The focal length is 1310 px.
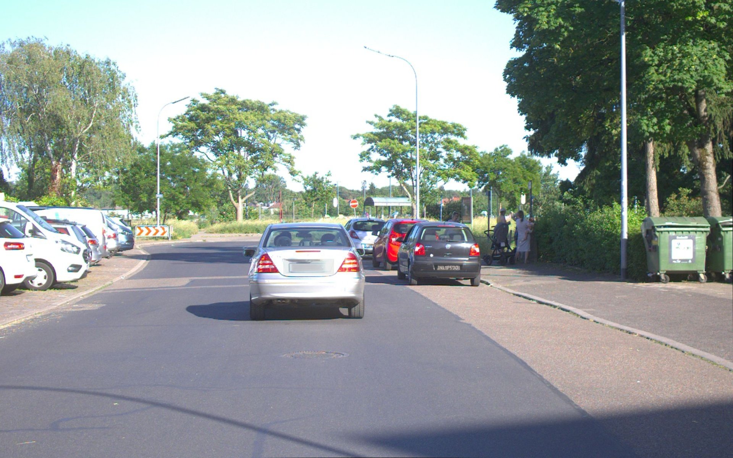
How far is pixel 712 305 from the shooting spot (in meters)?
22.3

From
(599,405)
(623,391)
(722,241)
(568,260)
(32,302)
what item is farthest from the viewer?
(568,260)

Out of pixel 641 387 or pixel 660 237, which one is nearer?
pixel 641 387

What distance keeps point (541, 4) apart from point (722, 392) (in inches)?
841

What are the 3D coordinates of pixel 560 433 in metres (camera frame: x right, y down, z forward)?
(1.40, 1.48, 9.33)

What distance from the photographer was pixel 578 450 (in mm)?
8613

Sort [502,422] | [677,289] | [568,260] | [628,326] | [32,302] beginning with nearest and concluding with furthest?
[502,422] < [628,326] < [32,302] < [677,289] < [568,260]

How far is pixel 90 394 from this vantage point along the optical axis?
1129cm

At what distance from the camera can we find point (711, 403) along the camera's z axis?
1080cm

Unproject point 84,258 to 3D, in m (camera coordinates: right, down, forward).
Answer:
(-6.17, 0.74, 28.90)

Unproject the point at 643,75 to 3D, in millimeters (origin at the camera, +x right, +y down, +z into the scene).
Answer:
(7148, -3786, 33421)

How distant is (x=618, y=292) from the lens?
26319 millimetres

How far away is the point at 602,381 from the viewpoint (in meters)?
12.1

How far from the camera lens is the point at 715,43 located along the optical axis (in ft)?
105

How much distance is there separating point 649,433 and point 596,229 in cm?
2463

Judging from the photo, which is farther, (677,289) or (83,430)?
(677,289)

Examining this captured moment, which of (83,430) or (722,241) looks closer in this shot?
(83,430)

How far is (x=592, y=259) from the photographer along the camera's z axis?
34.8 meters

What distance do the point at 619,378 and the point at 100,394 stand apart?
4841 mm

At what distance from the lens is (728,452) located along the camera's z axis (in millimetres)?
8530

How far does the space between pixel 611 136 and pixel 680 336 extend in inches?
920

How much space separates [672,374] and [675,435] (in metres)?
3.78

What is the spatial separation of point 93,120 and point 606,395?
70.3 metres
